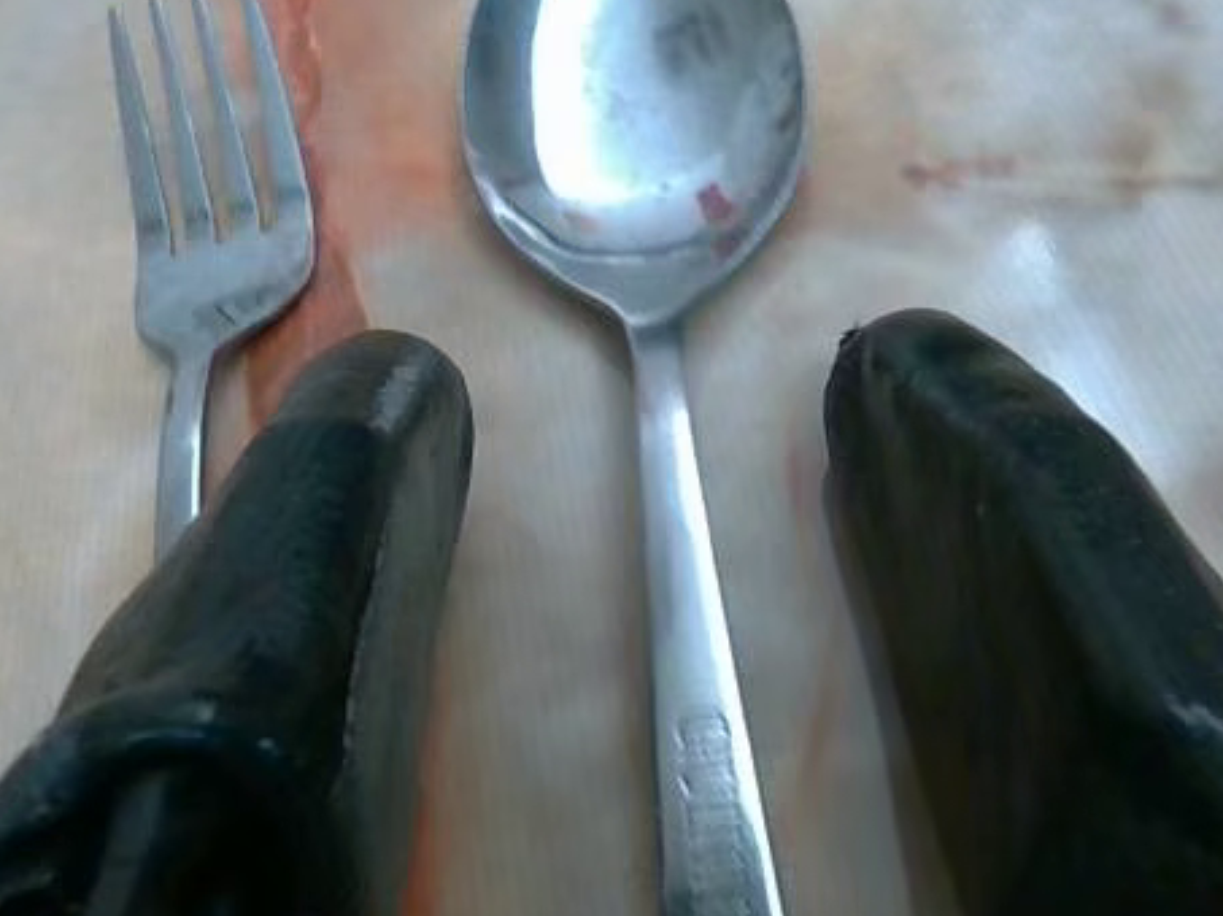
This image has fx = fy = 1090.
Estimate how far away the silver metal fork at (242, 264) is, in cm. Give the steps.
Actual size ≈ 2.2 cm
Edge pixels: (139, 274), (311, 258)
Size in the image = √((311 − 139)² + (274 − 258)²) = 173 px
Depth = focal length × actual size / size in the image = 1090 × 2.2 / 173 = 13.9 cm
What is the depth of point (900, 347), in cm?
10.0
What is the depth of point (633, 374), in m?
0.11
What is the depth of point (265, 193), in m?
0.14
